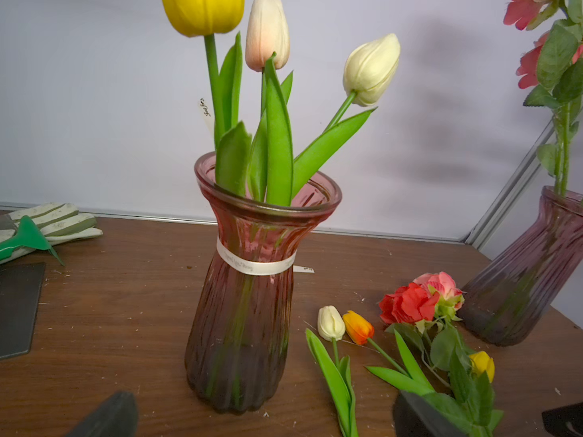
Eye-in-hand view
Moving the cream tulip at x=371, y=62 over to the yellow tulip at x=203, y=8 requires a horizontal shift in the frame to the left.
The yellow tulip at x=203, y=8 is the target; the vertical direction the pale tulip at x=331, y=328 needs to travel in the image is up.
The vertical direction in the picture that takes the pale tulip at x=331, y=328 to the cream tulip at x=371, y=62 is up.
